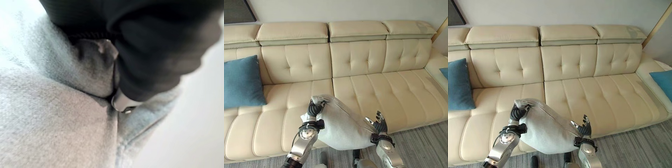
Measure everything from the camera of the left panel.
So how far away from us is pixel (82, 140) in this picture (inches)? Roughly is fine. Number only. 4
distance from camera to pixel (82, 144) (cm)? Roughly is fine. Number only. 10
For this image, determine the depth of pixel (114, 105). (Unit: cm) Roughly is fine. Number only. 10
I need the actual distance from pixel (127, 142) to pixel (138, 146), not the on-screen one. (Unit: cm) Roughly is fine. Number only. 1
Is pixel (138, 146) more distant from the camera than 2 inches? yes
